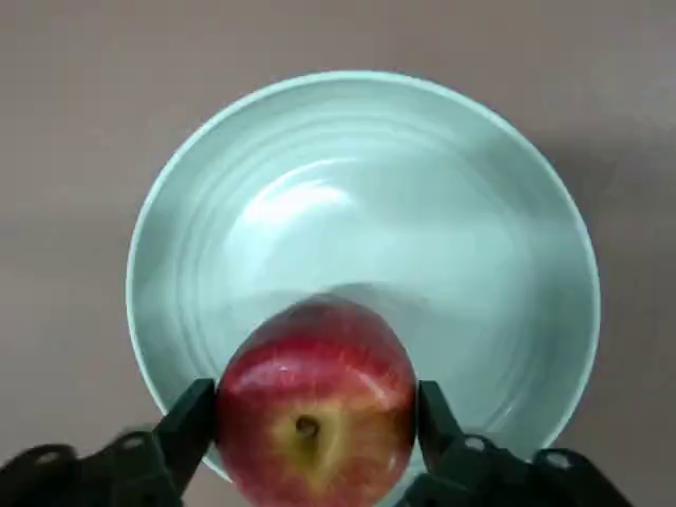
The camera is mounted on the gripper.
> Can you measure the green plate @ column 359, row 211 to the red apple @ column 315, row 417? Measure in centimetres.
Roughly 9.3cm
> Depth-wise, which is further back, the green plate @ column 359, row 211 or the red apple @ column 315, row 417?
The green plate
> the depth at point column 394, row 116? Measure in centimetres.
Roughly 16.6cm
